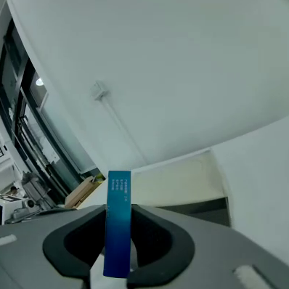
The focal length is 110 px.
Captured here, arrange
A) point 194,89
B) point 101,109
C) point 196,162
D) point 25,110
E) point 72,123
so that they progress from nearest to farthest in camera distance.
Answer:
1. point 196,162
2. point 194,89
3. point 101,109
4. point 72,123
5. point 25,110

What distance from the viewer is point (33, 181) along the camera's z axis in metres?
1.687

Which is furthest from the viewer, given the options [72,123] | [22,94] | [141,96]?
[22,94]

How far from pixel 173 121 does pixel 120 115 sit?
0.276 m

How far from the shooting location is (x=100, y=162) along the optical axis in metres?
0.741

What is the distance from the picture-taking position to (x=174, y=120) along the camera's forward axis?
1.766ft

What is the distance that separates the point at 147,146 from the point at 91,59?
23.30 inches

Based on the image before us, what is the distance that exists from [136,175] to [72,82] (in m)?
0.691

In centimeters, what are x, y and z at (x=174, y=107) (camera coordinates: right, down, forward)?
(14.4, -17.1, 51.5)

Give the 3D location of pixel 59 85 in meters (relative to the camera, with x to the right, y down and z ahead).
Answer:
(-0.573, -0.440, 0.581)

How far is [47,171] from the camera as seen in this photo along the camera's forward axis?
1.633 meters

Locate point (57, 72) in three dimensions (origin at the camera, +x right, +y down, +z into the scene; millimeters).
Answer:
(-574, -532, 542)

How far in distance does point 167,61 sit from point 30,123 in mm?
2417

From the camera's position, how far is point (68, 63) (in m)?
0.509

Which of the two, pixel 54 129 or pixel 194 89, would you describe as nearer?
pixel 194 89

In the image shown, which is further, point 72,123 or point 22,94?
point 22,94

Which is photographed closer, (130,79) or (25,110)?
(130,79)

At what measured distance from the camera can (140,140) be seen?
0.618 meters

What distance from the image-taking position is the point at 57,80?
567 mm

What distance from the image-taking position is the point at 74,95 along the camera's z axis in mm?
594

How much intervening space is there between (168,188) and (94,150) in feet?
2.054

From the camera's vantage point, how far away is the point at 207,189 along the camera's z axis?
176 mm

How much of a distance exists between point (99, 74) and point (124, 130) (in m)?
0.349
